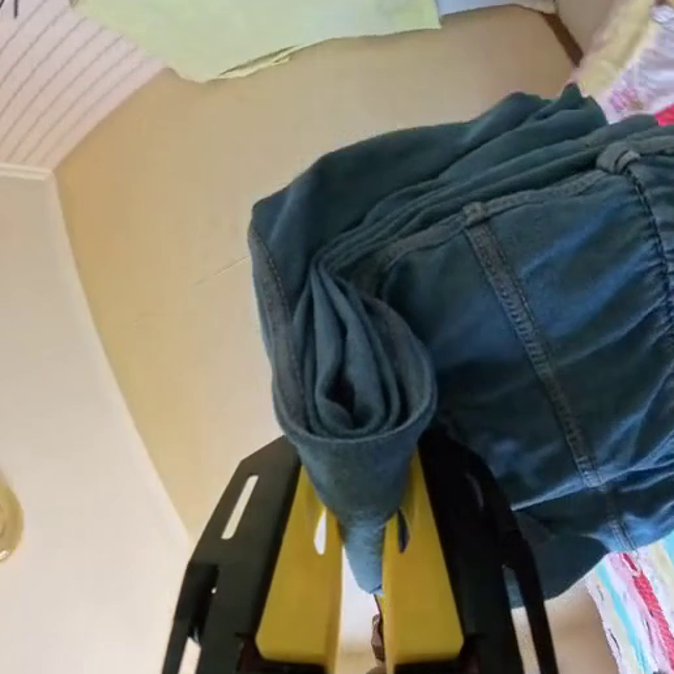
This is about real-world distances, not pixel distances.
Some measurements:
the spot at pixel x=282, y=126 distance from the spot at pixel x=178, y=204:
0.5 metres
camera-to-spot at pixel x=107, y=310 distance:
1.7 metres
relative depth the spot at pixel x=178, y=204 wrt the spot at pixel x=436, y=627:
1.5 metres
estimated 3D distance, the spot at pixel x=436, y=627 to the spot at pixel x=199, y=146:
1.8 metres
the spot at pixel x=99, y=233 depth estimate:
1.6 metres
